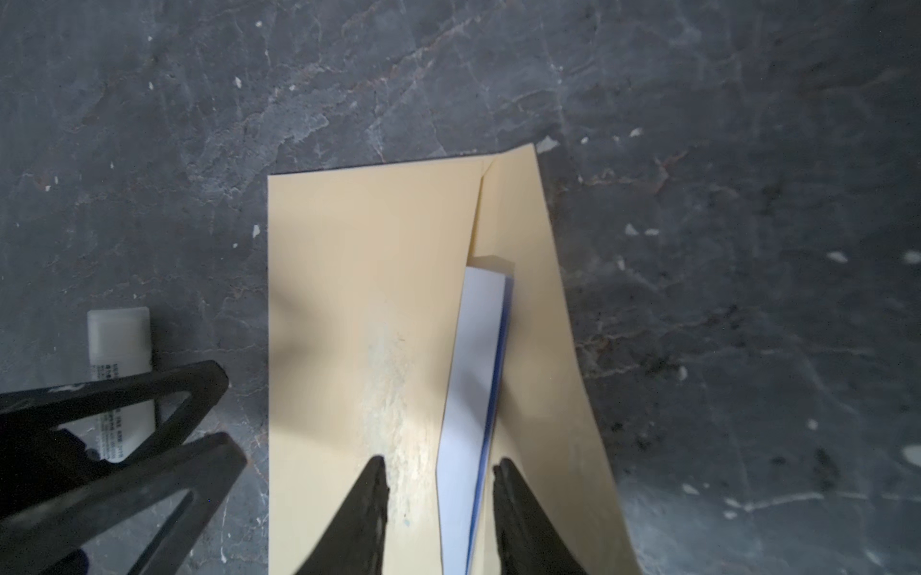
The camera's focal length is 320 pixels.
Suppose someone stood far beyond both objects, looking straight back toward the camera. Which would be farther from them, the white glue stick at (119, 358) or the letter at (474, 373)?

the letter

If you push the white glue stick at (119, 358) toward the centre of the photo, on which side of it are you, left or right?

left

If the letter at (474, 373) should be pushed toward the white glue stick at (119, 358), do the fingers go on its right or left side in the camera image?

right

Assuming they are the same real size, which would fill less of this camera's frame, the letter at (474, 373) or the white glue stick at (119, 358)?

the white glue stick

